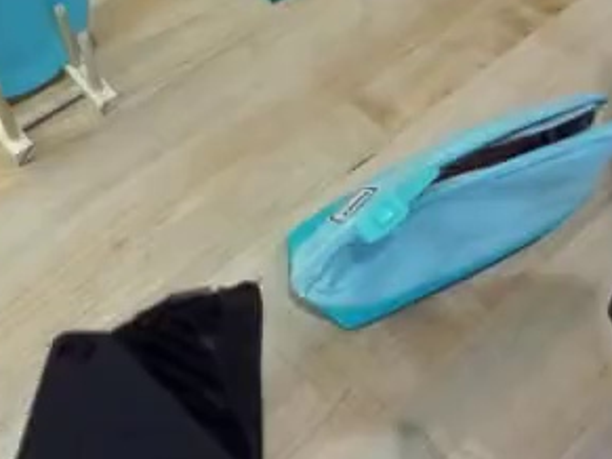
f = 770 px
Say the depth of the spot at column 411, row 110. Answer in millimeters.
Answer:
571 millimeters
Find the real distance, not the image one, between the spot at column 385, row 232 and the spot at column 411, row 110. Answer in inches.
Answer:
7.3 inches
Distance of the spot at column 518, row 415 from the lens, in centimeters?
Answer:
48.1 centimeters
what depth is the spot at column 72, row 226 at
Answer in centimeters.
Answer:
50.0 centimeters
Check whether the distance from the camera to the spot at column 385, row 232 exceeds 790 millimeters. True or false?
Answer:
false
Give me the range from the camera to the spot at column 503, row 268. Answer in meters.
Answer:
0.525 meters
